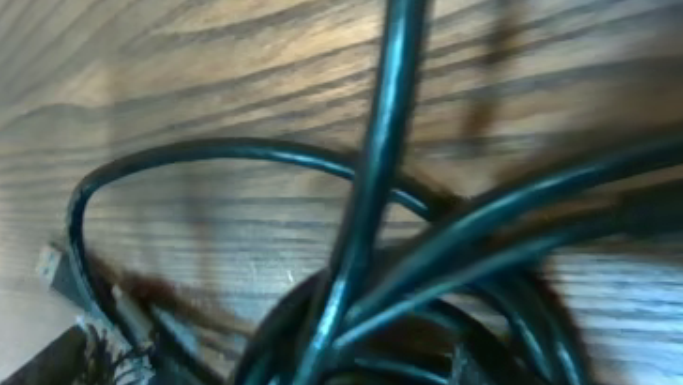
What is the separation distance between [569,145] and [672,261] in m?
0.023

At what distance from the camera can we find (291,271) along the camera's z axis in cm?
15.3

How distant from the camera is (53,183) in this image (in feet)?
0.698

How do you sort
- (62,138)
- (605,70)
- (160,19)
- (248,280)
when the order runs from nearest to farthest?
(605,70), (160,19), (248,280), (62,138)

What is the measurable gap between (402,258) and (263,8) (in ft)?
0.183

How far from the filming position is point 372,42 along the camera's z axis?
0.108m

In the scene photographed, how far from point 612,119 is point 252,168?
0.262 ft

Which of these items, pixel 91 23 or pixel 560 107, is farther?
pixel 91 23

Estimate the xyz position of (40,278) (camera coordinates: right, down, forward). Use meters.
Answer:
(-0.130, 0.037, 0.257)

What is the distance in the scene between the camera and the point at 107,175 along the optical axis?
0.185 metres

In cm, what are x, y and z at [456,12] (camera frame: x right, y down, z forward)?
(1.8, -2.9, 9.7)

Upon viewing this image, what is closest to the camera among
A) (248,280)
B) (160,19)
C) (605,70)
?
(605,70)

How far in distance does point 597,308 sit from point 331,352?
0.050 meters

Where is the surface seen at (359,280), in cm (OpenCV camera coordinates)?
(0.3, 1.6, 11.8)

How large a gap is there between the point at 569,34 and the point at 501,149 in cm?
2.3

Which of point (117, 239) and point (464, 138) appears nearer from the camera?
point (464, 138)

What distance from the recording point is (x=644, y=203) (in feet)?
0.312

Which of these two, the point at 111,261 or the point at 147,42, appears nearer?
the point at 147,42

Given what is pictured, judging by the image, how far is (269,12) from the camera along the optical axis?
0.390 ft

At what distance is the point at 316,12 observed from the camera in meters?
0.112

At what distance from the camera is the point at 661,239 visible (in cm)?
9.6

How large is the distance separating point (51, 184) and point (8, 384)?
6.28 inches

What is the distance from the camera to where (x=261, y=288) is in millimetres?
164
